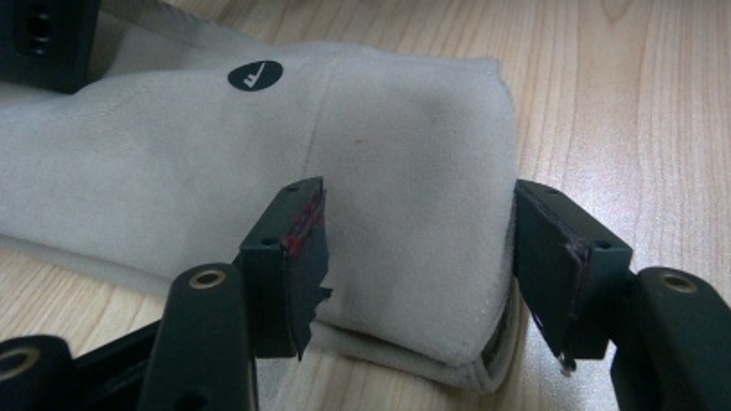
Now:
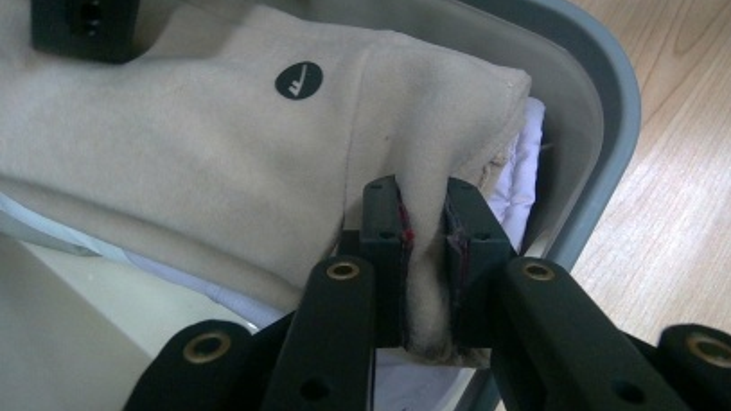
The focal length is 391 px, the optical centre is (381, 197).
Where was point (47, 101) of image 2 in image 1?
out of view
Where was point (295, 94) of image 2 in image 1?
moved
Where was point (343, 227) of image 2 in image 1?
moved
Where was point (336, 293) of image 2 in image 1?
on the gripper
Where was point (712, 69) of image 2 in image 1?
out of view
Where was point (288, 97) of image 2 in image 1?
moved
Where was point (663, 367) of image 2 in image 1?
on the gripper
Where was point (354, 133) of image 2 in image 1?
moved
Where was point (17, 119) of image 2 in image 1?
out of view
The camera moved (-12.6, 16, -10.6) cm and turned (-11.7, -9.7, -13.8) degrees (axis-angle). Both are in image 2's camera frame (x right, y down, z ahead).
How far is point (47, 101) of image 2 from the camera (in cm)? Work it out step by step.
Same point in image 1: out of view, so can't triangulate
Estimated depth ≈ 12.9 cm
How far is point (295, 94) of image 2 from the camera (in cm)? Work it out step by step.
Same point in image 1: it moved, so can't triangulate
Estimated depth ≈ 12.3 cm
